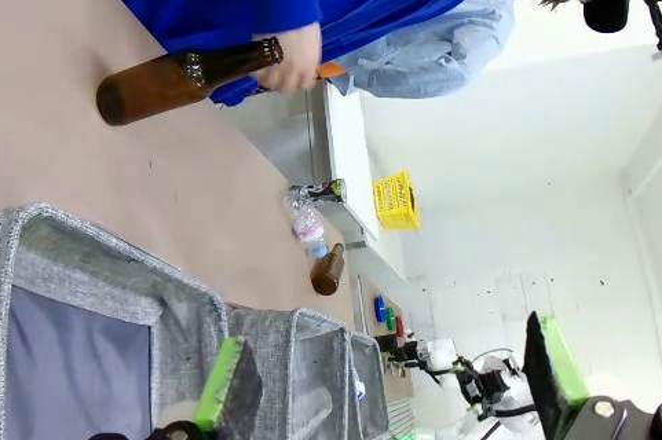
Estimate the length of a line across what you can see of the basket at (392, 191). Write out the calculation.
Actual size ≈ 27.4 cm
Edge pixels: (388, 177), (401, 229)
Size in the image = √((401 − 388)² + (229 − 177)²) = 54 px
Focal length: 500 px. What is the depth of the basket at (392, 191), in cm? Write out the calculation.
Depth = focal length × actual size ÷ size in the image = 500 × 27.4 ÷ 54 = 253.7 cm
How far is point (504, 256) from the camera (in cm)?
382.6
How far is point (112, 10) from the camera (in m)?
0.474
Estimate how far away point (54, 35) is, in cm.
37.6
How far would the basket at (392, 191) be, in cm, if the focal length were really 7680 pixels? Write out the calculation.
Depth = focal length × actual size ÷ size in the image = 7680 × 27.4 ÷ 54 = 3896.9 cm
